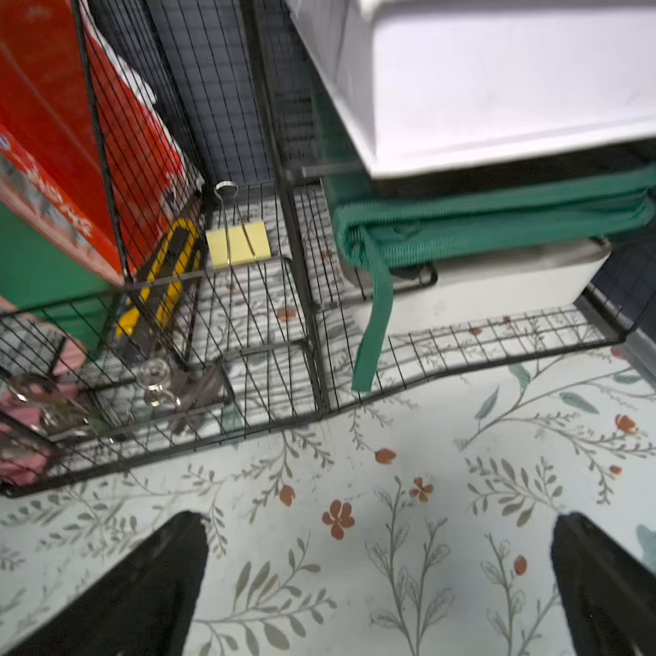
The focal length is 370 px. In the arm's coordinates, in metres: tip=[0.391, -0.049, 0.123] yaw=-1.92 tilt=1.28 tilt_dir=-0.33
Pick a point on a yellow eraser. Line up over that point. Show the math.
Yellow eraser: pixel (247, 238)
Going straight down, the gripper lands at: (392, 622)
Error right in the image ≈ -0.128 m
Error up in the image ≈ 0.251 m
Image right, in the arm's axes = (cos(yaw), sin(yaw)) = (cos(-1.92), sin(-1.92)) = (-0.342, -0.940)
Image up, in the arm's axes = (-sin(yaw), cos(yaw)) = (0.940, -0.342)
Move = error right × image right + error up × image up = -0.128 × (-0.342, -0.940) + 0.251 × (0.940, -0.342) = (0.280, 0.034) m
Target = tip + move = (0.391, -0.049) + (0.280, 0.034) = (0.671, -0.015) m
Distance to move = √(0.280² + 0.034²) = 0.282 m
Already lined up (within 0.02 m)? 0.282 ≥ 0.02, so no
